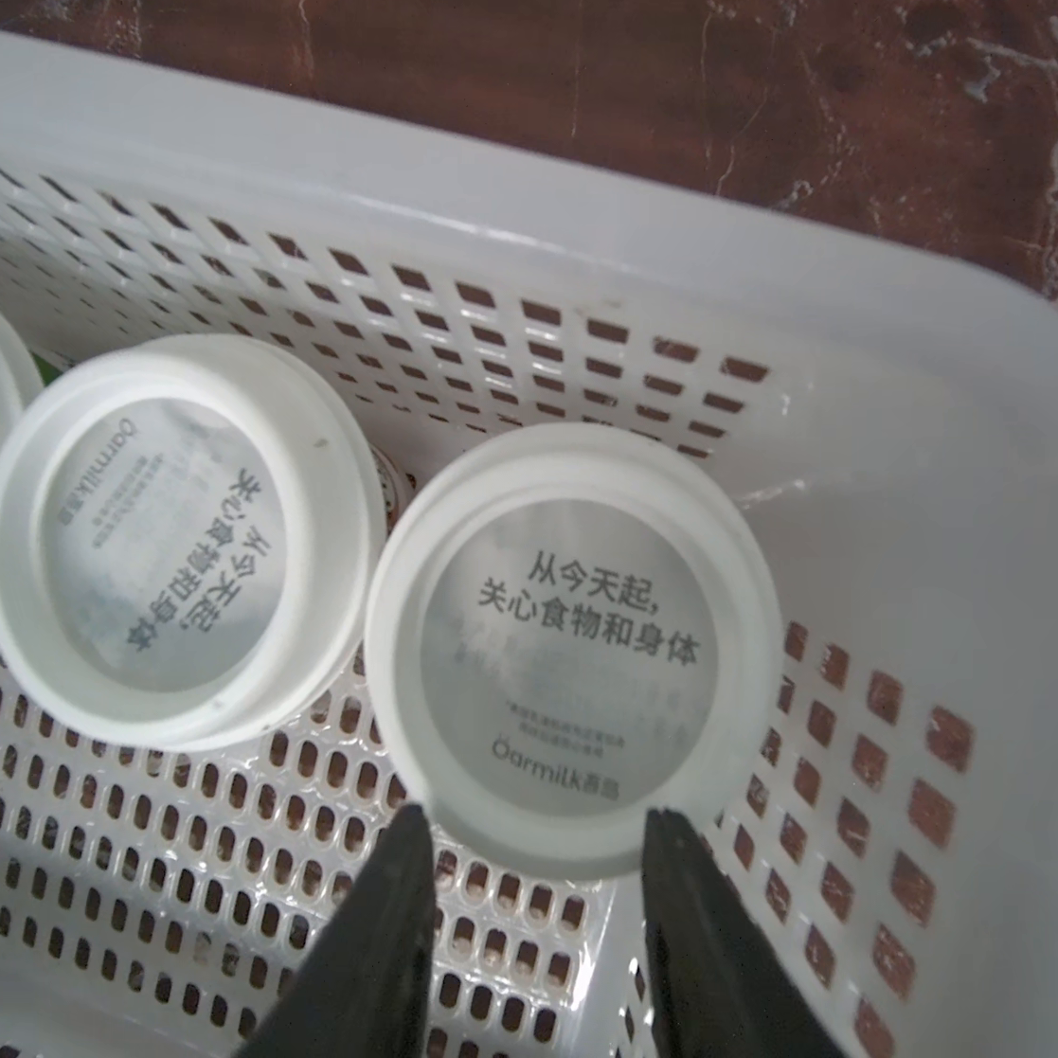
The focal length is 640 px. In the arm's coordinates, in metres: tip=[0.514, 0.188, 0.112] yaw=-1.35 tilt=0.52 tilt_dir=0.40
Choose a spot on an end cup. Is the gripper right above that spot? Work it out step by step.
End cup: pixel (574, 654)
Spot straight below the gripper: (538, 833)
Error right in the image ≈ 0.005 m
Error up in the image ≈ 0.024 m
Image right, in the arm's axes = (cos(yaw), sin(yaw)) = (cos(-1.35), sin(-1.35)) = (0.219, -0.976)
Image up, in the arm's axes = (-sin(yaw), cos(yaw)) = (0.976, 0.219)
Move = error right × image right + error up × image up = 0.005 × (0.219, -0.976) + 0.024 × (0.976, 0.219) = (0.025, 0.000) m
Goal = tip + move = (0.514, 0.188) + (0.025, 0.000) = (0.539, 0.188) m
Distance to move = √(0.025² + 0.000²) = 0.025 m
Lined up (within 0.02 m)? 0.025 ≥ 0.02, so no
